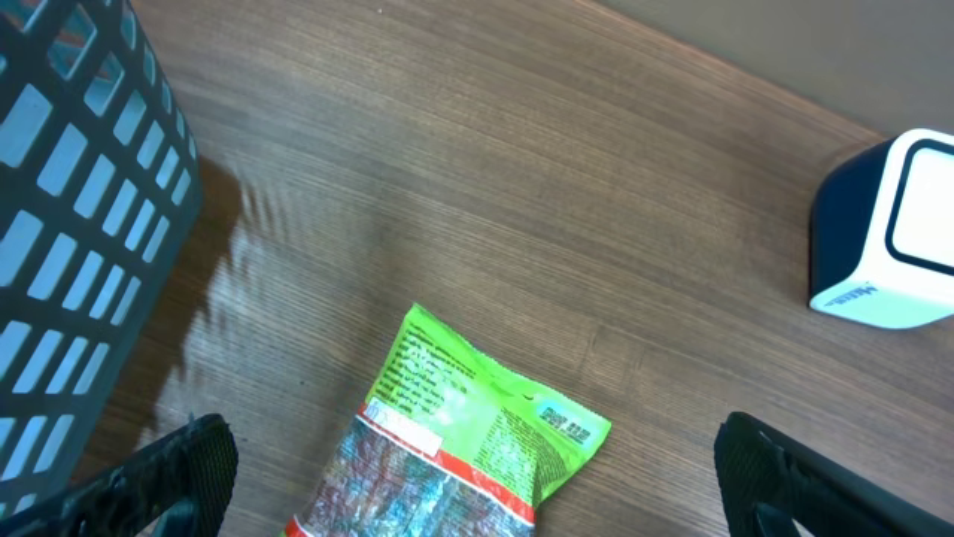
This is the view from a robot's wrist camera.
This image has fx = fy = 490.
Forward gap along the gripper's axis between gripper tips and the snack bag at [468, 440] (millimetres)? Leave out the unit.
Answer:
130
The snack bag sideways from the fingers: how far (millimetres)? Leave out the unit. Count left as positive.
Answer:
4
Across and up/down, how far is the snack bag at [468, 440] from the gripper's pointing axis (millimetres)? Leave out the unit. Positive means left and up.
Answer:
(4, -132)
